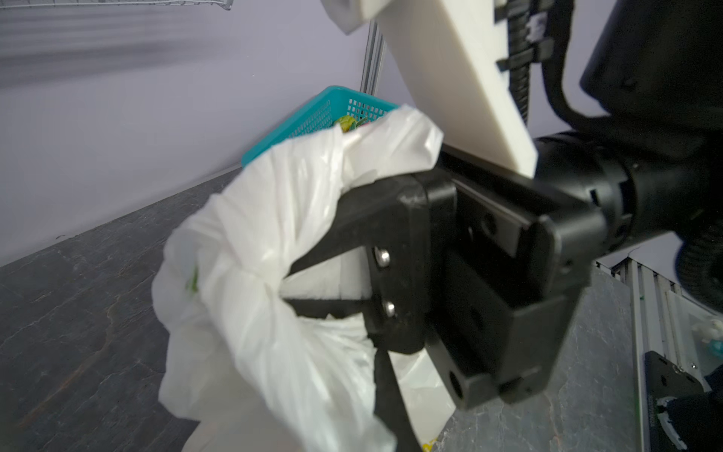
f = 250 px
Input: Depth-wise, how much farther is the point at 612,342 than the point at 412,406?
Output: 25.7 cm
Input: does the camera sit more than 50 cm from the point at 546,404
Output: no
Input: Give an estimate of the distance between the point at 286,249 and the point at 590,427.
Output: 45.3 cm
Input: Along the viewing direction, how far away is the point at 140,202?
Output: 41.4 cm
